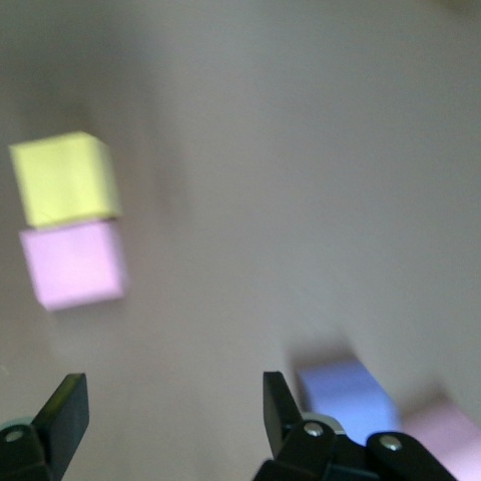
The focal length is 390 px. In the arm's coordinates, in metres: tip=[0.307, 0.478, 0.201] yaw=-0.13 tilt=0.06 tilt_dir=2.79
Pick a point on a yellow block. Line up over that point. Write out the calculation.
Yellow block: at (63, 170)
Spot straight below the gripper: (199, 282)
Error right in the picture ~ -0.105 m
Error up in the picture ~ 0.102 m
Picture right, in the arm's axes = (cos(yaw), sin(yaw)) = (cos(-0.13), sin(-0.13)) = (0.992, -0.130)
Picture up, in the arm's axes = (-sin(yaw), cos(yaw)) = (0.130, 0.992)
Move = error right * picture right + error up * picture up = -0.105 * (0.992, -0.130) + 0.102 * (0.130, 0.992) = (-0.091, 0.115) m
Target = tip + move = (0.307, 0.478) + (-0.091, 0.115) = (0.216, 0.593) m
Length of the move = sqrt((-0.091)**2 + 0.115**2) = 0.147 m
Lined up to begin with (within 0.02 m)? 0.147 >= 0.02, so no
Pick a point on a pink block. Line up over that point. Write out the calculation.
Pink block: at (74, 261)
Spot straight below the gripper: (199, 282)
Error right in the picture ~ -0.099 m
Error up in the picture ~ 0.029 m
Picture right, in the arm's axes = (cos(yaw), sin(yaw)) = (cos(-0.13), sin(-0.13)) = (0.992, -0.130)
Picture up, in the arm's axes = (-sin(yaw), cos(yaw)) = (0.130, 0.992)
Move = error right * picture right + error up * picture up = -0.099 * (0.992, -0.130) + 0.029 * (0.130, 0.992) = (-0.094, 0.042) m
Target = tip + move = (0.307, 0.478) + (-0.094, 0.042) = (0.213, 0.520) m
Length of the move = sqrt((-0.094)**2 + 0.042**2) = 0.103 m
Lined up to begin with (within 0.02 m)? 0.103 >= 0.02, so no
